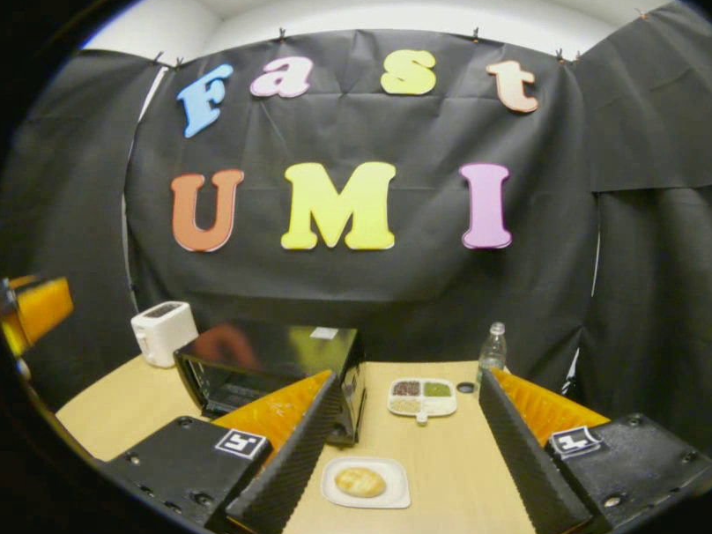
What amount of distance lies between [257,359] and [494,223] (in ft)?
2.499

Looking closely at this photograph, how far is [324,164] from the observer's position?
833mm

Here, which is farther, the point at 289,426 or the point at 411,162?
the point at 411,162

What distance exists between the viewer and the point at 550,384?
809 mm

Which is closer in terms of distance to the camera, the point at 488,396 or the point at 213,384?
the point at 488,396

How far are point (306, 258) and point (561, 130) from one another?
1.036 meters

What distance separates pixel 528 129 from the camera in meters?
0.708

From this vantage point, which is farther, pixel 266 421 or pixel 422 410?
pixel 422 410

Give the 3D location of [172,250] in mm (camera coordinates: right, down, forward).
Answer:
(-691, -61, 876)

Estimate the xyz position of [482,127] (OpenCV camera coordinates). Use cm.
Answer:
(39.2, -52.4, 74.4)

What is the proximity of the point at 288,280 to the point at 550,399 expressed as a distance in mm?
836

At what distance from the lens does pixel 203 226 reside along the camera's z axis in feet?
2.819

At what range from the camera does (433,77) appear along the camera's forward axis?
0.734 metres

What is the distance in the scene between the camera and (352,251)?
2.801 ft

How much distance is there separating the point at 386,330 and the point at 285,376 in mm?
481

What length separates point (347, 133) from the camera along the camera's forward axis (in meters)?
0.809

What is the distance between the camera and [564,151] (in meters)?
0.704
